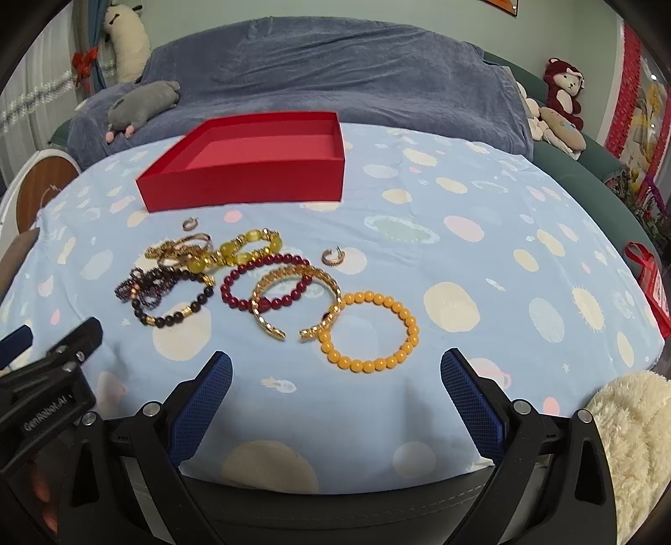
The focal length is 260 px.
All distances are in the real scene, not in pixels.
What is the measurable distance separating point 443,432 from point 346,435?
5.7cm

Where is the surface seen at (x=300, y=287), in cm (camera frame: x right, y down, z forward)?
(-2.6, 0.4, 18.6)

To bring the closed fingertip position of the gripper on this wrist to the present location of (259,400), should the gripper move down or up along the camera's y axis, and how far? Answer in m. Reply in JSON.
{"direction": "down", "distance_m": 0.031}

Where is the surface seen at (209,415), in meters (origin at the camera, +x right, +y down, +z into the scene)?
(-0.050, 0.053, 0.084)

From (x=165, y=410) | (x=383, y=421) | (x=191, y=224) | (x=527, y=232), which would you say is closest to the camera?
(x=165, y=410)

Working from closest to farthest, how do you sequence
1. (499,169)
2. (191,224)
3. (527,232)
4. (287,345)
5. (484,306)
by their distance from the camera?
(287,345) → (484,306) → (191,224) → (527,232) → (499,169)

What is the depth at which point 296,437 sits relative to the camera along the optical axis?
12.1 centimetres

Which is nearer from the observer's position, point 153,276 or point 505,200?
point 153,276

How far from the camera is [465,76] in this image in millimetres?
942

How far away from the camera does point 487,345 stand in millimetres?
162

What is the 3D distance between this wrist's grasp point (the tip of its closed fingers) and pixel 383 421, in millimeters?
48

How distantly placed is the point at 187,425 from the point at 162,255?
0.633 feet

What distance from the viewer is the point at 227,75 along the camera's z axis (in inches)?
37.51

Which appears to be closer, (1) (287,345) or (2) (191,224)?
(1) (287,345)

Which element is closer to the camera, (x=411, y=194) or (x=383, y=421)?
(x=383, y=421)

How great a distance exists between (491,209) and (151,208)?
43.0cm

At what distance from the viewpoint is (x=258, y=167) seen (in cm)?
22.9

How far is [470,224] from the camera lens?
26.1cm

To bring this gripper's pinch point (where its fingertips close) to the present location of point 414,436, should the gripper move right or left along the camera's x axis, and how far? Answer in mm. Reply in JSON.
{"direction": "right", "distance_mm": 43}

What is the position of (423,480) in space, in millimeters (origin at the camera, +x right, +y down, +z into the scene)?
(47, 108, 105)

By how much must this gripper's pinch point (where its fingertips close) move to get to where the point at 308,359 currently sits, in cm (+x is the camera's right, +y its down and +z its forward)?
(-1.8, 1.1, 2.4)

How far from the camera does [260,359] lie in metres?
0.151

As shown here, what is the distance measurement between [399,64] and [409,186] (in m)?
1.193

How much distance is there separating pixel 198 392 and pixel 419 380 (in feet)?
0.403

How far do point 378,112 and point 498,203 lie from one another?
2.424ft

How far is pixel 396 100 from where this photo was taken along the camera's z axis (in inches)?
36.76

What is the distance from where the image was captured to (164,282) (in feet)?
0.594
